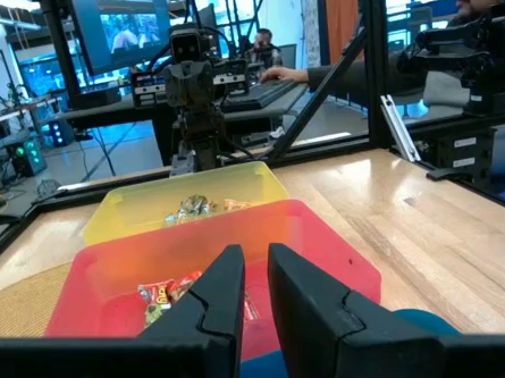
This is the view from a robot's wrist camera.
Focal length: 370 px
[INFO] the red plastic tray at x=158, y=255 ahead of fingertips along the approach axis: 278 millimetres
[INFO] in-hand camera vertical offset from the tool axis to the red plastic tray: Down: 161 millimetres
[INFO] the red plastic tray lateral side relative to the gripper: Left
